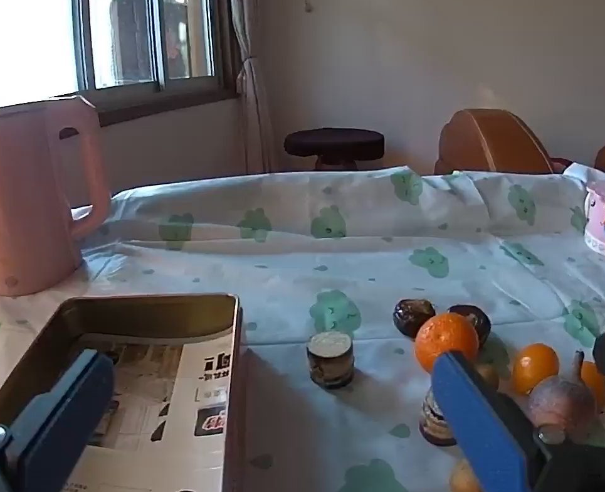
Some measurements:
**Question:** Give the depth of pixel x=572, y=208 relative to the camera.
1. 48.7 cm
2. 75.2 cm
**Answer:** 1

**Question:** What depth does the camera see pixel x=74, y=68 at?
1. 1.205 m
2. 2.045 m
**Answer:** 1

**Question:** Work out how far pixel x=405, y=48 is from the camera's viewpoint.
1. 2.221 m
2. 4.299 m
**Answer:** 1

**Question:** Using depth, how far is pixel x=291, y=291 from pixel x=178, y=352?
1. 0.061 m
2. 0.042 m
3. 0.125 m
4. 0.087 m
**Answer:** 3

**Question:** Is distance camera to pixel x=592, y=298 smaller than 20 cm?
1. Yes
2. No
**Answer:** 2

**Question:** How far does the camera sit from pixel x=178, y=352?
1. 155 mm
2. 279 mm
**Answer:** 2

